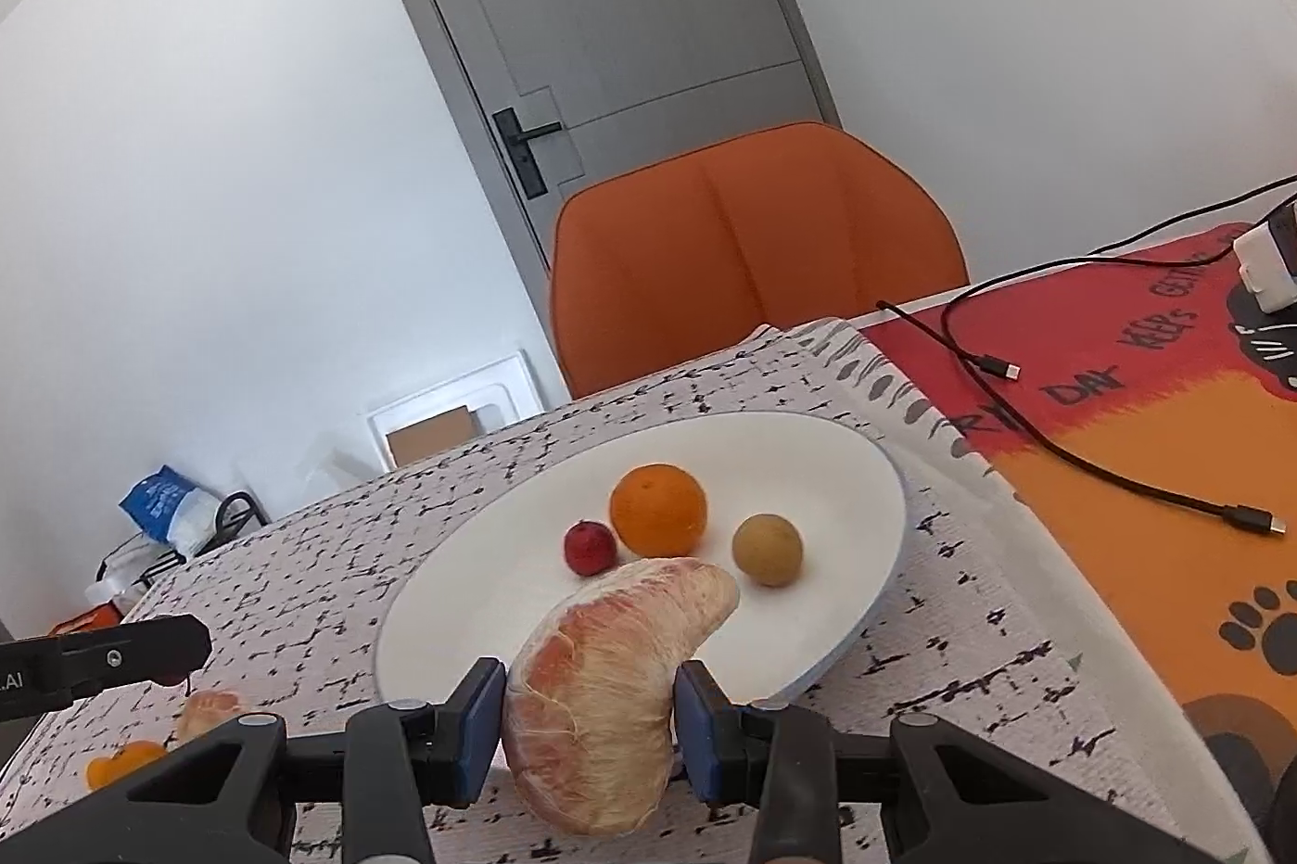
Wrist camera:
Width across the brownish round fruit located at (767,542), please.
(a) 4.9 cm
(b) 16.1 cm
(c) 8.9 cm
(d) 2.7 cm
(d)
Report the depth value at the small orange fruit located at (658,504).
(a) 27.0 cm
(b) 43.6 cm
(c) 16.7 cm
(a)
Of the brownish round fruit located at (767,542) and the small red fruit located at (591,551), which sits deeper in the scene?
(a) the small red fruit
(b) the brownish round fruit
(a)
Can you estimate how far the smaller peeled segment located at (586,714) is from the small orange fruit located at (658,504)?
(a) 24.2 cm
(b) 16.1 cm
(b)
